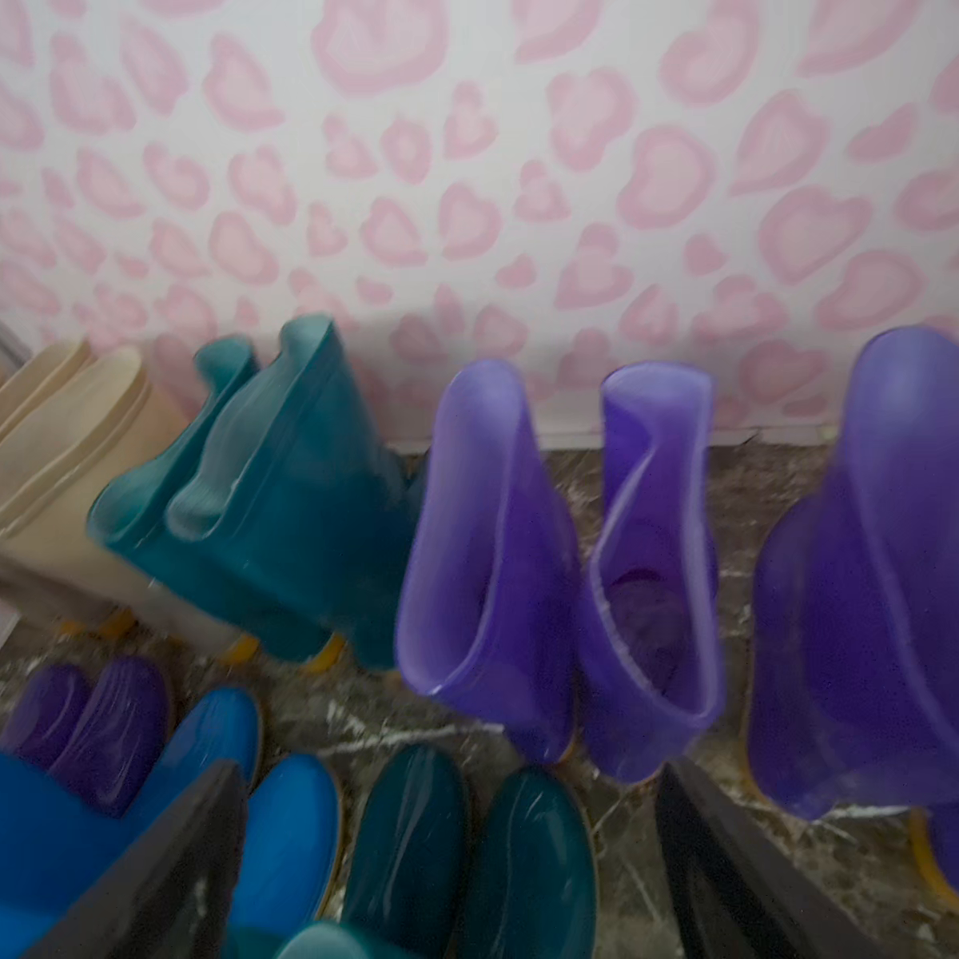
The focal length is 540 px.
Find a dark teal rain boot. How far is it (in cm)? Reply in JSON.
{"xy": [527, 913], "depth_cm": 32.8}
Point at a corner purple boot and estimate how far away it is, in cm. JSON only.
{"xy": [917, 694], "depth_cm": 16.1}
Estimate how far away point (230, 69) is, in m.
0.41
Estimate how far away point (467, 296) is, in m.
0.52
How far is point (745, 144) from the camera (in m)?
0.38
